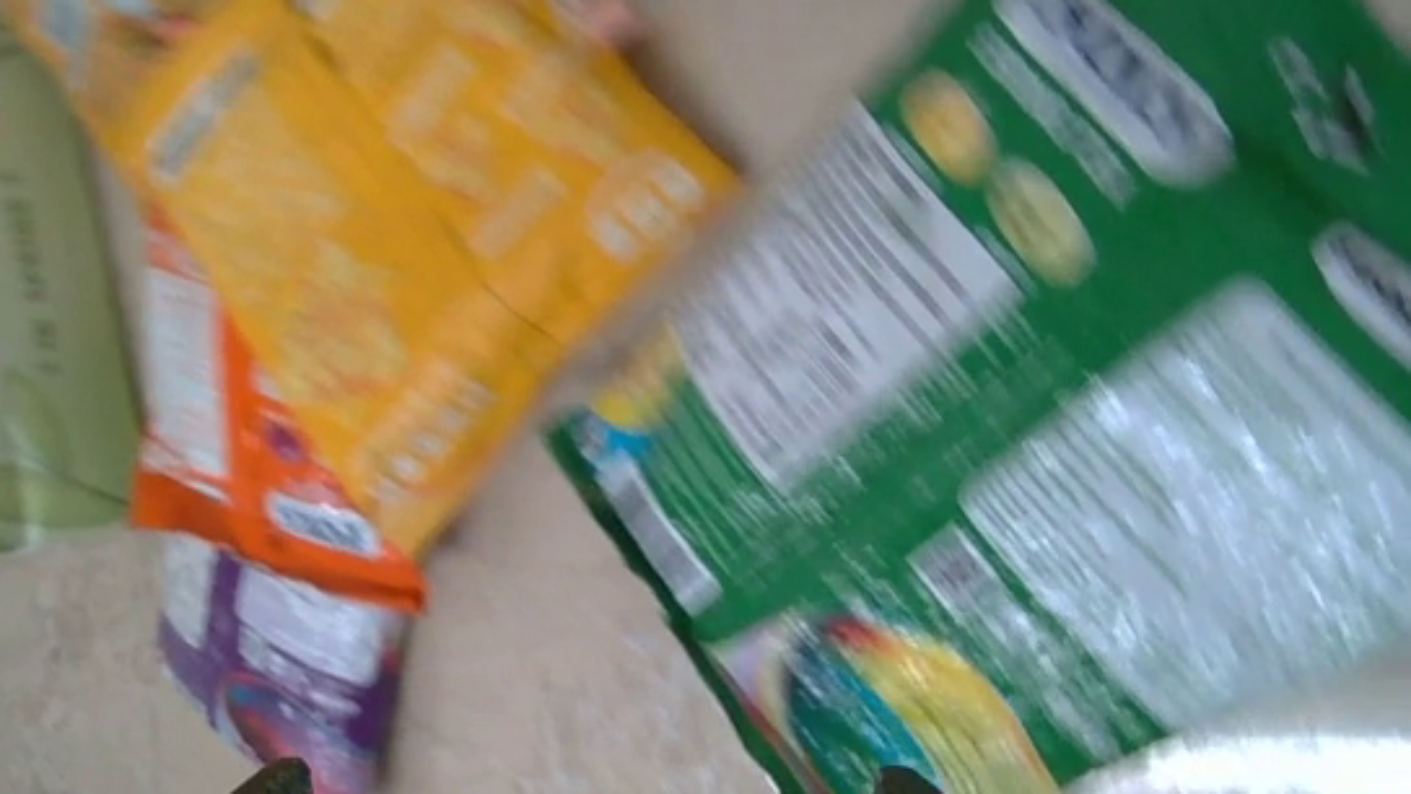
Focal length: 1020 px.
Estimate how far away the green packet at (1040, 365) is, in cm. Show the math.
Real size ≈ 12.3 cm
Endpoints: (827, 136), (1325, 672)
Size in pixels = √((1325 − 827)² + (672 − 136)²) = 732 px
Depth = focal length × real size ÷ size in pixels = 1020 × 12.3 ÷ 732 = 17.1 cm
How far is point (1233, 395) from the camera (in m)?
0.16
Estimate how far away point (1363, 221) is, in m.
0.15
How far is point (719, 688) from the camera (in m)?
0.23
